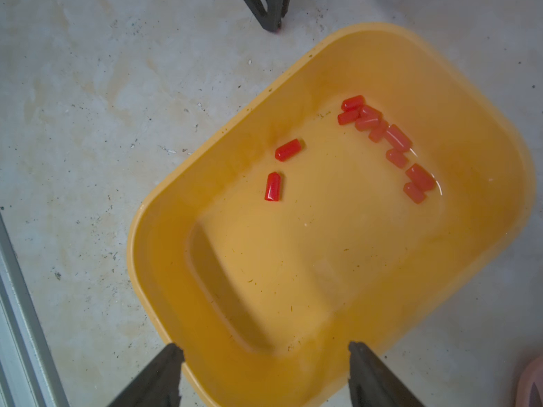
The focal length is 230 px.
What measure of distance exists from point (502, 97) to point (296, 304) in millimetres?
246

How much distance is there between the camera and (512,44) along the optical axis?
21.8 cm

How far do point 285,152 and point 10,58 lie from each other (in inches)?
13.33

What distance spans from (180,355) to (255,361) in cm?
12.5

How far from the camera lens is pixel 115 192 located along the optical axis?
23.5 centimetres

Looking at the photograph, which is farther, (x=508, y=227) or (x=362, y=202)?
(x=362, y=202)

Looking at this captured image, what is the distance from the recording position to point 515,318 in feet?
0.605

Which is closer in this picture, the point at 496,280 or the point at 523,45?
the point at 496,280

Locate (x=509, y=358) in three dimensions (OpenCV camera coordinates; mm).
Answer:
(187, 114, 181)

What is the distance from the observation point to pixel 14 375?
0.703 ft

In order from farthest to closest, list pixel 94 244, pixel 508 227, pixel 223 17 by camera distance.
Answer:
pixel 223 17 → pixel 94 244 → pixel 508 227

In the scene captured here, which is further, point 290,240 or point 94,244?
point 94,244

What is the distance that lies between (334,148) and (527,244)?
0.171 metres

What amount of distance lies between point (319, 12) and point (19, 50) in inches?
13.37

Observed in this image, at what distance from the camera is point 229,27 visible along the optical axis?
0.249 metres

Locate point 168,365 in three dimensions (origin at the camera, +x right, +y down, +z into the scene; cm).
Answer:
(-3.6, 5.2, 7.7)

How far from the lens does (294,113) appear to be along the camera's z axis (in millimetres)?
195

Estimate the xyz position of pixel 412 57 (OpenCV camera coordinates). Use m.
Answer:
(0.096, -0.092, 0.165)

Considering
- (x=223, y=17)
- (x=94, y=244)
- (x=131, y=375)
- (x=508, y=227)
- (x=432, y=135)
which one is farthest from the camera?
(x=223, y=17)

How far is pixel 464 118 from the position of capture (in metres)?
0.160

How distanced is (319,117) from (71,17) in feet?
0.999

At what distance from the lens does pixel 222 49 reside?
0.807 ft

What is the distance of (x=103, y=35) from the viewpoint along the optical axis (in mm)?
263
